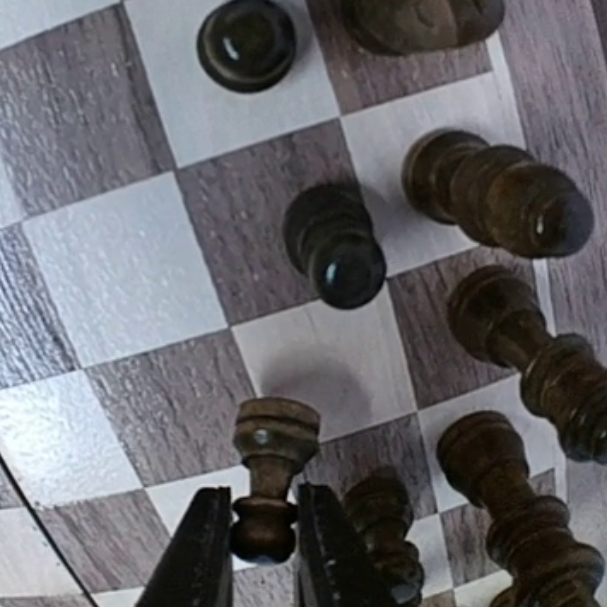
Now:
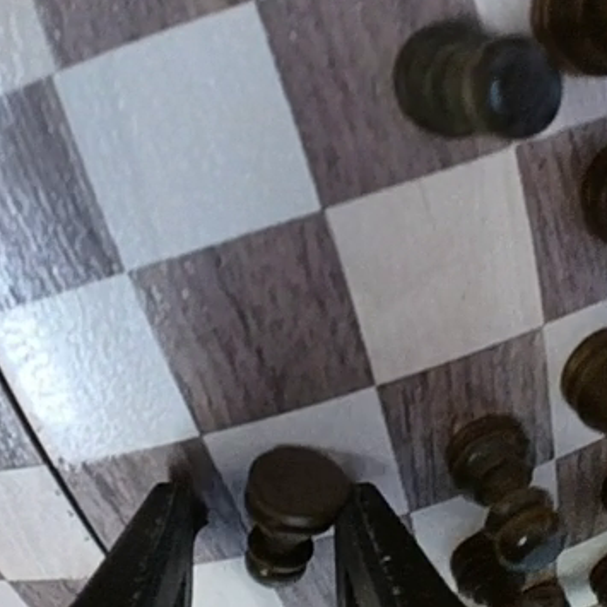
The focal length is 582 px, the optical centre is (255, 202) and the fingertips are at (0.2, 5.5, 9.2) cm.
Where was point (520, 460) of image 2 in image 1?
[397, 517]
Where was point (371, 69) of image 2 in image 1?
[265, 222]
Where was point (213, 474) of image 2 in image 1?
[154, 515]
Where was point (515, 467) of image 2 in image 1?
[392, 522]
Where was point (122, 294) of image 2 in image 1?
[80, 384]
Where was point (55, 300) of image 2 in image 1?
[30, 386]
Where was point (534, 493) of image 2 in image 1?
[403, 544]
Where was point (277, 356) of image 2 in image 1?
[199, 432]
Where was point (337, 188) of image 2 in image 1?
[240, 312]
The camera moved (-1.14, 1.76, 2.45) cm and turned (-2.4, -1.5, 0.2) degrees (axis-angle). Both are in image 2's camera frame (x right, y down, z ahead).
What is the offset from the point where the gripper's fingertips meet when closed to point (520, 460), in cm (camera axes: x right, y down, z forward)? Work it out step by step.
In image 1: (397, 517)
Lens distortion: too large to triangulate
Estimated depth ≈ 8.0 cm
Right of the camera ≈ 4.3 cm
Down from the camera ≈ 4.1 cm
Offset = (right, down, depth) - fingertips = (4.3, 4.1, 8.0) - (0.2, 5.5, 9.2) = (4.1, -1.4, -1.2) cm
Between the fingers? maybe
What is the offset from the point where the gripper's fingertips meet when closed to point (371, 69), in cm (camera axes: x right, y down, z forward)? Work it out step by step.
In image 1: (265, 222)
Lens distortion: small
Corrected for the turn = (265, 222) rotated by (2.4, 1.5, -0.2) degrees = (280, 198)
Parallax in y = 198 - 69 = 129 px
Pixels from centre = 198 - 202 = -4 px
Depth = (focal length * move down - pixels from centre * move ahead) / parallax = (582 * 1.76 - (-4) * 2.45) / 129 = (1024.32 - (-9.8)) / 129 = 1034.12 / 129 = 8.0 cm
Right of the camera = (x - centre x) * depth / focal length = (371 - 255) * 8.0 / 582 = 1.6 cm
Down from the camera = (y - centre y) * depth / focal length = (69 - 202) * 8.0 / 582 = -1.8 cm
Offset = (right, down, depth) - fingertips = (1.6, -1.8, 8.0) - (0.2, 5.5, 9.2) = (1.4, -7.3, -1.2) cm
Between the fingers? no
